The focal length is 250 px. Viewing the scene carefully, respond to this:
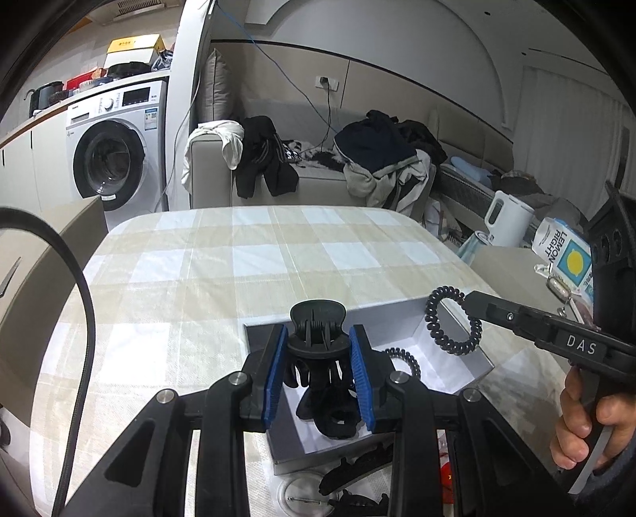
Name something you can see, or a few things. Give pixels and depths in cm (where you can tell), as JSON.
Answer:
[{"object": "black spiral hair tie", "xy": [404, 358]}, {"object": "shallow grey box", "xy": [412, 326], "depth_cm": 24.1}, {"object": "counter", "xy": [207, 255], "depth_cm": 32.8}, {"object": "sofa", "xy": [255, 198], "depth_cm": 101.9}]

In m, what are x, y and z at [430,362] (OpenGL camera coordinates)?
(0.118, -0.095, -0.224)

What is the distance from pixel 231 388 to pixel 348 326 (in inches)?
5.56

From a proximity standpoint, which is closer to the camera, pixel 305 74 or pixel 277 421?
pixel 277 421

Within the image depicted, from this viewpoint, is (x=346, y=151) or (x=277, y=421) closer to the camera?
(x=277, y=421)

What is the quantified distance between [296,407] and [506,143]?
362.4 centimetres

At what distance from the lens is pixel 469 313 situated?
0.151 m

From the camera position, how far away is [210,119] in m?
1.006

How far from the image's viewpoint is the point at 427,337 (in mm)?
233

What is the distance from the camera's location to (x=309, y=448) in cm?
15.0

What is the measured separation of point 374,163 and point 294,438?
4.121 ft

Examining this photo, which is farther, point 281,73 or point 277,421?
point 281,73

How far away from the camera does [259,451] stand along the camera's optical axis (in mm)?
142

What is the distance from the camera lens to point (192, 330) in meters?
0.221

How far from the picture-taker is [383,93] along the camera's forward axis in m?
1.556

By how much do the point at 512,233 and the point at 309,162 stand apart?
1051 mm

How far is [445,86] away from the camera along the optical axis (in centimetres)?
159.9

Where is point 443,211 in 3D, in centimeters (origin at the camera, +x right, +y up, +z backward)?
(89.6, 43.0, -155.9)
